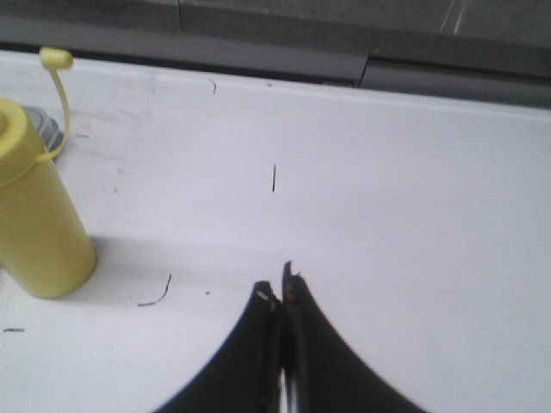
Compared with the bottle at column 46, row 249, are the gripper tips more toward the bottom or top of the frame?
Bottom.
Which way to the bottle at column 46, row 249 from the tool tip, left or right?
Left.
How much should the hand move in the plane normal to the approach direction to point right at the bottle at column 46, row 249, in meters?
Left by 0.160 m and down by 0.066 m.
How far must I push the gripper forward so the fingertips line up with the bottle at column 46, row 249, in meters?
0.164 m.
